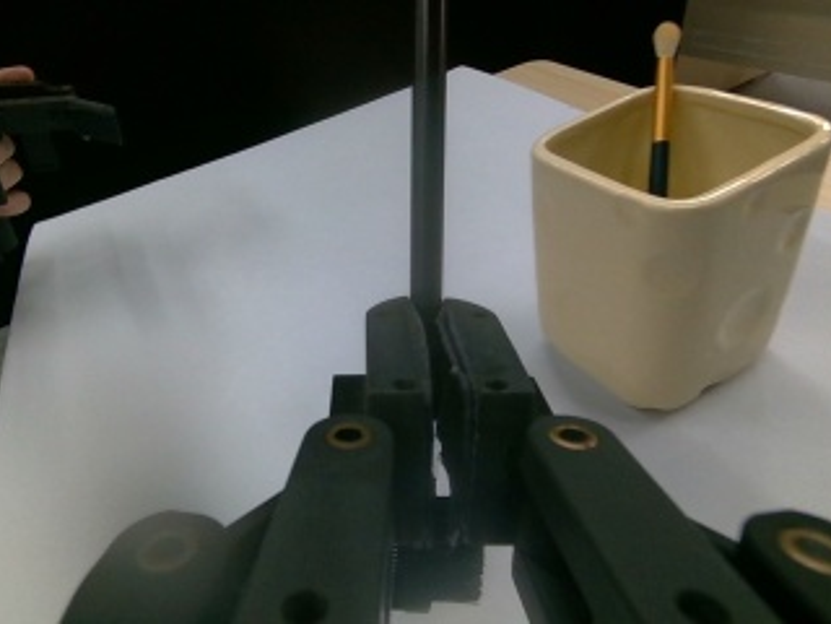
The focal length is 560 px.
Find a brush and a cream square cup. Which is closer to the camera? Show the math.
Brush: pixel (668, 32), depth ≈ 23.3 cm
Cream square cup: pixel (666, 269), depth ≈ 19.3 cm
Compare the depths: 19.3 < 23.3
Closer: cream square cup
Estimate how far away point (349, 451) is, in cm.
6.9
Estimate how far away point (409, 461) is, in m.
0.080
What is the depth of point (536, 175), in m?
0.228
